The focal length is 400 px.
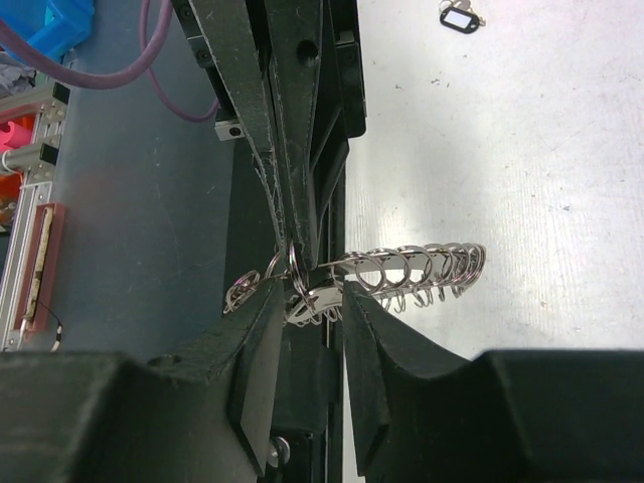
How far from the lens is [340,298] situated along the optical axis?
175 mm

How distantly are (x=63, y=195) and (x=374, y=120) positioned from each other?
536 mm

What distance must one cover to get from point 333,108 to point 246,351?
134 mm

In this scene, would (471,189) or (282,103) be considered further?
(471,189)

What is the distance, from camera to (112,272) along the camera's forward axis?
1.892 feet

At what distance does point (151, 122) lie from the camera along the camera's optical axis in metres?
0.62

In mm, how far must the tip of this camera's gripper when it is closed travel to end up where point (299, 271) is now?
12

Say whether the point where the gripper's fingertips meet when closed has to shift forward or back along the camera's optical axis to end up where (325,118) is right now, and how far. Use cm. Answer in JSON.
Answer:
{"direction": "forward", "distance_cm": 3.1}

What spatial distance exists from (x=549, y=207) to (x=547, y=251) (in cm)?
4.3

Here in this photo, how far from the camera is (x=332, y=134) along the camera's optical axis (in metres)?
0.20

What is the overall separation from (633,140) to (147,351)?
593 mm

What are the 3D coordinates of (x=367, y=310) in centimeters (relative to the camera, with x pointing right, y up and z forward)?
(1.3, -1.9, 11.0)

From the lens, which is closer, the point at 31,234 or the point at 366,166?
the point at 366,166

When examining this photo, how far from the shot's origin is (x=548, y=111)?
399mm

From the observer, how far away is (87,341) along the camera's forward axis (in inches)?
22.21

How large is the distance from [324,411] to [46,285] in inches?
18.95

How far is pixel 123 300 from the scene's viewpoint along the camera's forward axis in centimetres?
55.7

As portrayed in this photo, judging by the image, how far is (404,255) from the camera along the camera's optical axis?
0.18 m

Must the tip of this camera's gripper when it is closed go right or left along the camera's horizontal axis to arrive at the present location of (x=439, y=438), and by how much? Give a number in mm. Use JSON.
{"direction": "right", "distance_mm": 17}

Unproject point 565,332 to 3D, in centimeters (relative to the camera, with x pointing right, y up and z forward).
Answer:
(21.9, -8.2, 35.0)

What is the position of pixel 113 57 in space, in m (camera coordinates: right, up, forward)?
(-0.368, 0.325, 0.698)

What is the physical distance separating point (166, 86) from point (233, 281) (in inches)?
13.96

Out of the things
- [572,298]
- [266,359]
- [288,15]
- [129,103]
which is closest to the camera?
[266,359]

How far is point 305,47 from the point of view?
145 millimetres

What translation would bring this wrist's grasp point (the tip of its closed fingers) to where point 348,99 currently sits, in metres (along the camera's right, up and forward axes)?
(0.017, 0.086, 0.039)

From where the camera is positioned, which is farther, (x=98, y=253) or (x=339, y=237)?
(x=98, y=253)

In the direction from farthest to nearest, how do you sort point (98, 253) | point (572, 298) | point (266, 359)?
point (98, 253)
point (572, 298)
point (266, 359)
